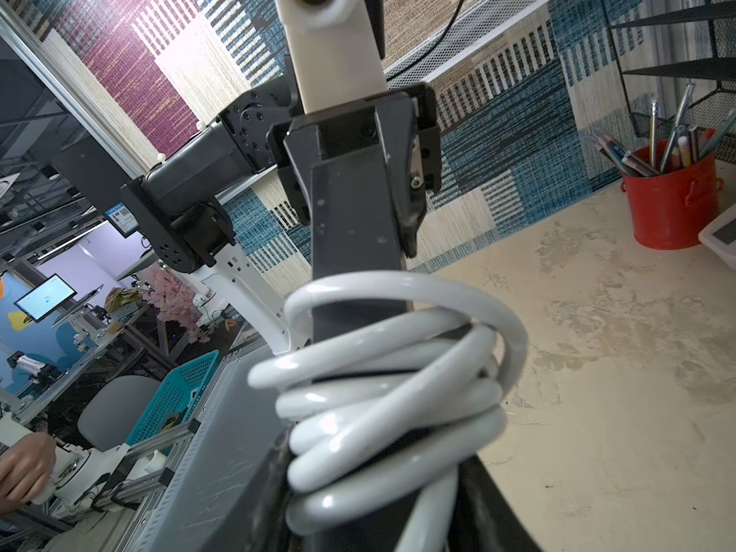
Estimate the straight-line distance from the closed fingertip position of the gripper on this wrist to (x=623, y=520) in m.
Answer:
0.336

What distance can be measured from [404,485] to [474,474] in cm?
1.6

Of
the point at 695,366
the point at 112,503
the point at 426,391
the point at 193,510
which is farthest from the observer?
the point at 112,503

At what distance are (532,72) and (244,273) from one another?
0.636 metres

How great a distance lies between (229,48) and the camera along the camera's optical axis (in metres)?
0.599

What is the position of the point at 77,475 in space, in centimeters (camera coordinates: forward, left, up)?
(82.6, 76.5, -49.2)

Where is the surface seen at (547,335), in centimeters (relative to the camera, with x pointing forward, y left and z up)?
(45.9, -26.6, -8.2)

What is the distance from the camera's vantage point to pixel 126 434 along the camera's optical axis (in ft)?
3.556

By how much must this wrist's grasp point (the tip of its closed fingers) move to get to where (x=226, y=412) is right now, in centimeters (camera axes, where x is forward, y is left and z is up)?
(71.4, 36.8, -28.0)

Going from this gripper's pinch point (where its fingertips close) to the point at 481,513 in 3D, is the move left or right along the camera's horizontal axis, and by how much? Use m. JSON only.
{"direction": "right", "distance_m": 0.021}

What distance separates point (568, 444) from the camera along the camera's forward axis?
34.7 centimetres

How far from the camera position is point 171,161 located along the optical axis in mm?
383

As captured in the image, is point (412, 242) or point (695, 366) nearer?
point (412, 242)

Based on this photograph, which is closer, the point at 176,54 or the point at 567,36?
the point at 567,36

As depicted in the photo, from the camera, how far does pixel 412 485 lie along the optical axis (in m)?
0.066

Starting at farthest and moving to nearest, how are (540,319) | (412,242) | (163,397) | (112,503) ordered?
(163,397), (112,503), (540,319), (412,242)

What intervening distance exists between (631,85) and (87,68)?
1.067 m

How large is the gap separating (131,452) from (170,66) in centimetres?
93.7

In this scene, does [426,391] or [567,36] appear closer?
[426,391]

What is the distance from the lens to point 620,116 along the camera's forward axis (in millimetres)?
621

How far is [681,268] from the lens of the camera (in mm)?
415

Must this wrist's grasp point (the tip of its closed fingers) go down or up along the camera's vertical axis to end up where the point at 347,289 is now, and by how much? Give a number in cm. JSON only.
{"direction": "up", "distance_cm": 4.6}

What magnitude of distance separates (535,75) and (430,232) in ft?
1.171

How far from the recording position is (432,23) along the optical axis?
56.5 centimetres

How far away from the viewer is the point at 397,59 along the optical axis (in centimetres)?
59.6

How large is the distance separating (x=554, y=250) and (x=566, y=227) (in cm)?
6.7

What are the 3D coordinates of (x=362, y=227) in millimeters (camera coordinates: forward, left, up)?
(114, 2, 16)
